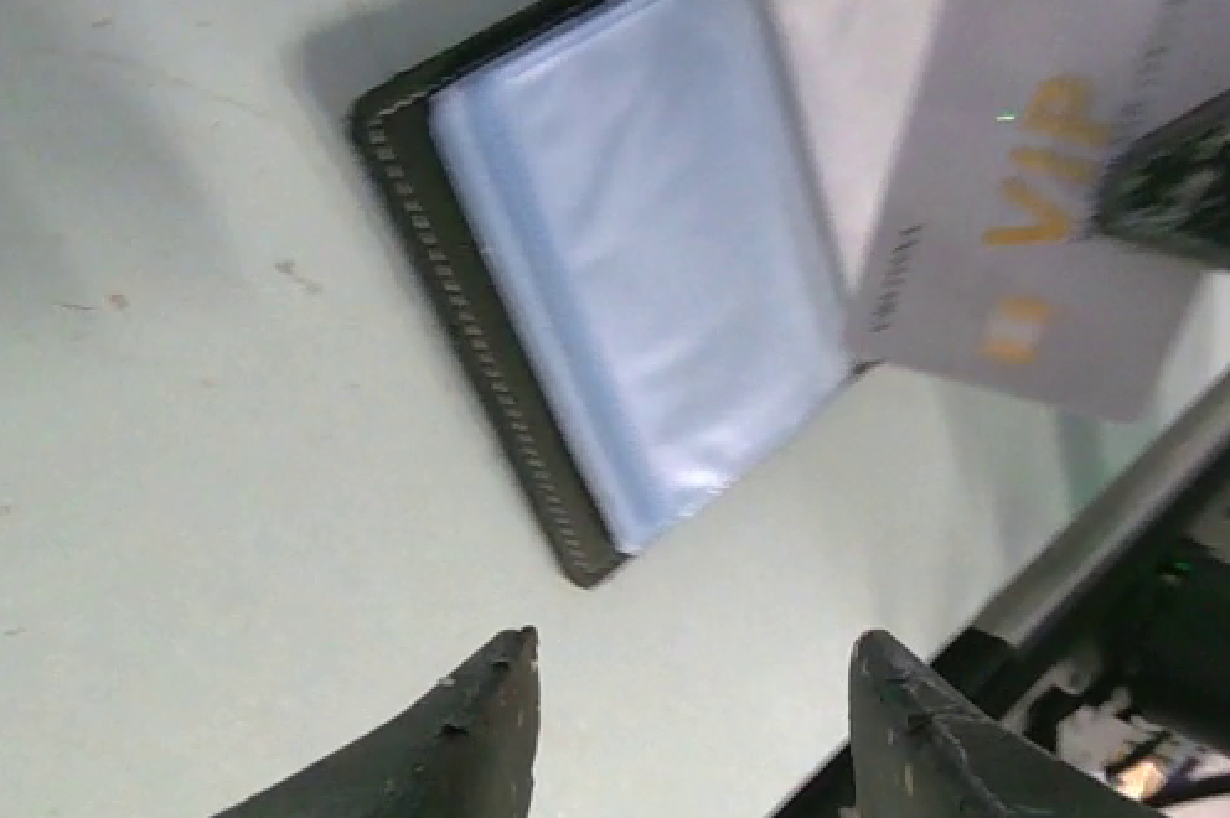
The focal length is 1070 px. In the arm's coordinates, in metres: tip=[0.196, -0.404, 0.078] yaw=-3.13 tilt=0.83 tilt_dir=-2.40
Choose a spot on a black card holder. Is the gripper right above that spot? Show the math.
Black card holder: pixel (393, 112)
Spot straight below the gripper: (452, 523)
Offset right in the image ≈ -0.008 m
Offset up in the image ≈ 0.073 m
Image right, in the arm's axes = (cos(yaw), sin(yaw)) = (cos(-3.13), sin(-3.13)) = (-1.000, -0.012)
Image up, in the arm's axes = (-sin(yaw), cos(yaw)) = (0.012, -1.000)
Move = offset right × image right + offset up × image up = -0.008 × (-1.000, -0.012) + 0.073 × (0.012, -1.000) = (0.009, -0.073) m
New position = tip + move = (0.196, -0.404) + (0.009, -0.073) = (0.205, -0.477) m
Length of the move = √(0.009² + (-0.073)²) = 0.074 m
Lined up (within 0.02 m)? 0.074 ≥ 0.02, so no
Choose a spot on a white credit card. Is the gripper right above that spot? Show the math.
White credit card: pixel (1102, 21)
Spot straight below the gripper: (452, 523)
Offset right in the image ≈ 0.073 m
Offset up in the image ≈ 0.085 m
Image right, in the arm's axes = (cos(yaw), sin(yaw)) = (cos(-3.13), sin(-3.13)) = (-1.000, -0.012)
Image up, in the arm's axes = (-sin(yaw), cos(yaw)) = (0.012, -1.000)
Move = offset right × image right + offset up × image up = 0.073 × (-1.000, -0.012) + 0.085 × (0.012, -1.000) = (-0.072, -0.086) m
New position = tip + move = (0.196, -0.404) + (-0.072, -0.086) = (0.124, -0.490) m
Length of the move = √((-0.072)² + (-0.086)²) = 0.112 m
Lined up (within 0.02 m)? 0.112 ≥ 0.02, so no
